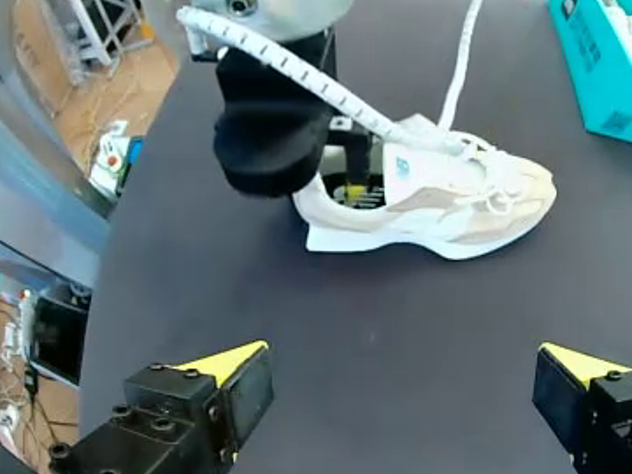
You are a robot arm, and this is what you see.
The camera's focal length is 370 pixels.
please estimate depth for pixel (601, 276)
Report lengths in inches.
13.7 in
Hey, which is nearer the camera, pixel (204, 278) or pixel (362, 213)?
pixel (362, 213)
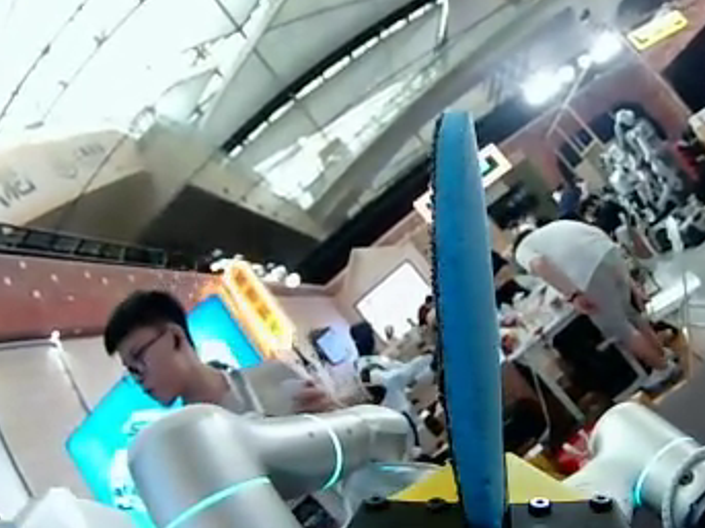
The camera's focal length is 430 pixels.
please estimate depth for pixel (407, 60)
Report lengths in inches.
253.4 in
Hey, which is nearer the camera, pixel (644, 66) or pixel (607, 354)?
pixel (607, 354)
